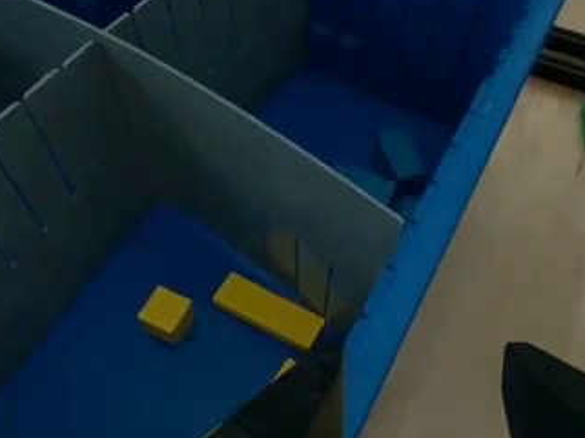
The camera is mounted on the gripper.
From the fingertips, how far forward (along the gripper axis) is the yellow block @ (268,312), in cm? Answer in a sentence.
Projected onto the approach axis, the distance from the fingertips to the yellow block @ (268,312) comes to 33.7cm.
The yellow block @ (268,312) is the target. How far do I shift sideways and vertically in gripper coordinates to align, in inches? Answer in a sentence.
The alignment correction needed for the yellow block @ (268,312) in the gripper's own frame is 3.7in left and 5.6in down.
